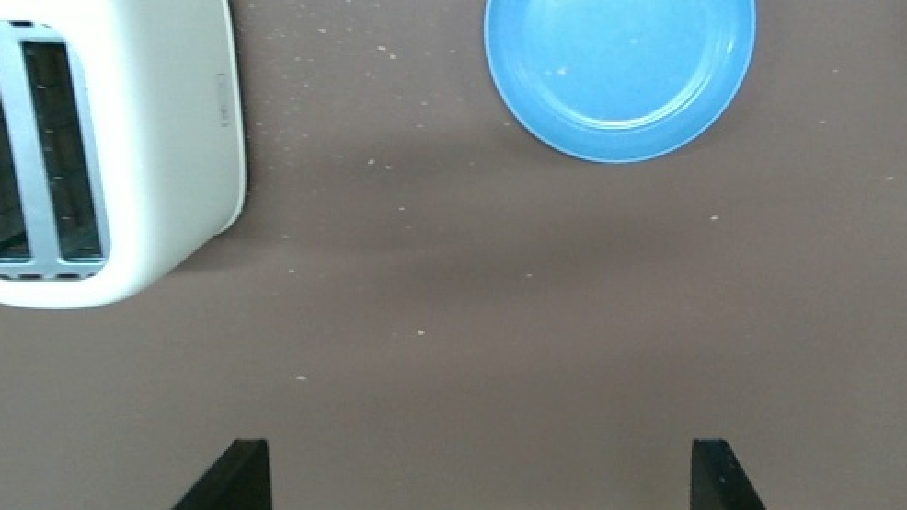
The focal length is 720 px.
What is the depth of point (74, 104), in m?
0.41
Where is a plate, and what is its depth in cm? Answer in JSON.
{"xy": [622, 0], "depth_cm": 53.3}
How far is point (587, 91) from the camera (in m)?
0.55
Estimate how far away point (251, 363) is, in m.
0.62
